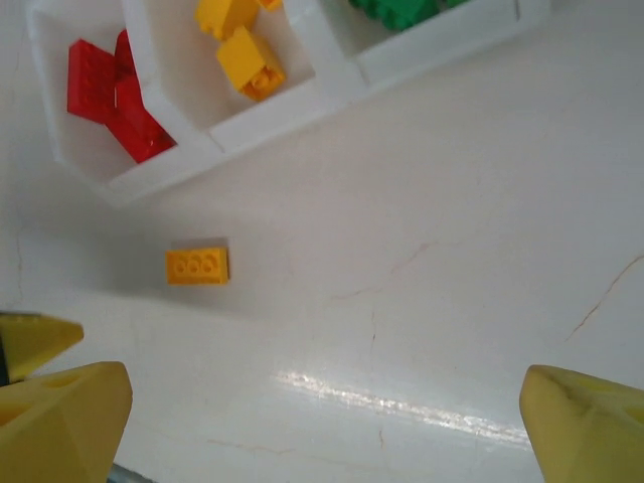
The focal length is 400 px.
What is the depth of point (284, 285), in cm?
32.3
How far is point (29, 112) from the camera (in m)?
0.469
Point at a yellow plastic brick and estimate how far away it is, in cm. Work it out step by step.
Position in the image: (252, 65)
Edge pixels: (229, 78), (271, 50)
Size in the image = √((271 − 229)² + (78 − 50)²) = 50 px
Physical size ≈ 3.9 cm
Depth = focal length × physical size ÷ size in the image = 400 × 3.9 ÷ 50 = 31.2 cm
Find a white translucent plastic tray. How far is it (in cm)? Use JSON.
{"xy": [338, 55], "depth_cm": 23.8}
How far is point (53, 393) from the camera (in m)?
0.074
